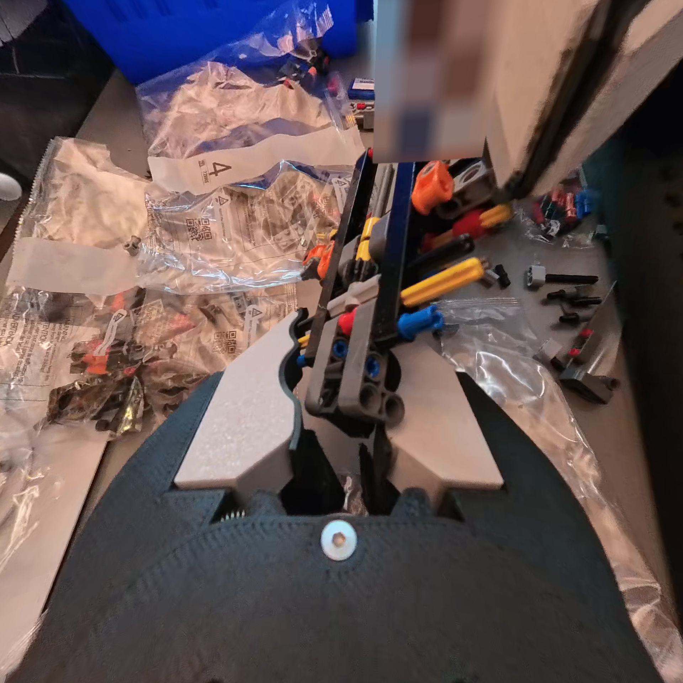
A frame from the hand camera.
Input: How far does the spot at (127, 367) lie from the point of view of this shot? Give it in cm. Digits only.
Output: 19.1
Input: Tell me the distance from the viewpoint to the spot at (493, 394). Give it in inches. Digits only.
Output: 6.9
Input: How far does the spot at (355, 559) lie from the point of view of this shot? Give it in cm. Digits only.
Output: 4.7
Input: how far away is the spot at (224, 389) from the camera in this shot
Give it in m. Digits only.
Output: 0.086
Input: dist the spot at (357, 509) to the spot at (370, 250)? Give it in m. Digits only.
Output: 0.144
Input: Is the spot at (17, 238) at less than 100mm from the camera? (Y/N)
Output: N
